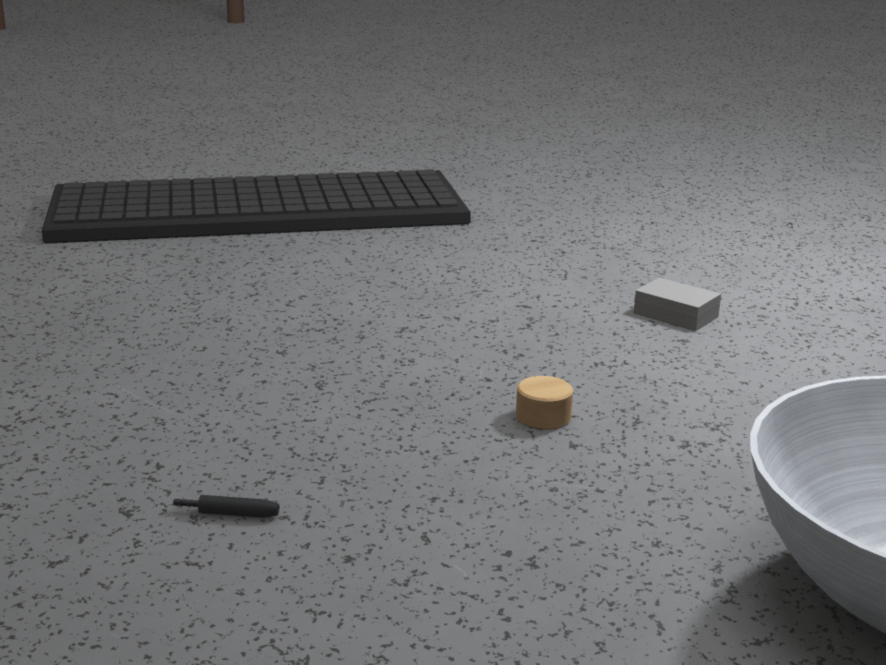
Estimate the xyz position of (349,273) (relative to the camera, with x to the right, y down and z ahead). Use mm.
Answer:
(-73, -46, 945)

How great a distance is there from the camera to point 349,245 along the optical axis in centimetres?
100.7

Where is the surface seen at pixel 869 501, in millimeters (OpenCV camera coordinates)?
(216, 86, 614)

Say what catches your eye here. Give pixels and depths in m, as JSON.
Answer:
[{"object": "block", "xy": [676, 304], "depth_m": 0.856}, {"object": "cylinder", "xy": [544, 402], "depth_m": 0.704}]

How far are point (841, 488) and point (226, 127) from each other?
928mm

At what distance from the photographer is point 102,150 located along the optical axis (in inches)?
49.94

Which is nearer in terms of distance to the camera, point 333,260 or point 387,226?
point 333,260

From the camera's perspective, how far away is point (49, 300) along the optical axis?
0.882 m

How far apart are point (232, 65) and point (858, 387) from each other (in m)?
1.257

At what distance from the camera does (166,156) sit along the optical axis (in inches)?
49.22

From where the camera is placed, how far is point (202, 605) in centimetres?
54.9

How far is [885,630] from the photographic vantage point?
0.512 metres

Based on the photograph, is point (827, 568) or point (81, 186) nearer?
point (827, 568)

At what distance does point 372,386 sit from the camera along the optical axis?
761 mm

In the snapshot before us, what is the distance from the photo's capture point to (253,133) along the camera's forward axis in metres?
1.346

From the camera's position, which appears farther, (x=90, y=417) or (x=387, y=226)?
(x=387, y=226)

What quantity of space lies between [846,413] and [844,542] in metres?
0.151

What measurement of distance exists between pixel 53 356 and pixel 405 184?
16.43 inches
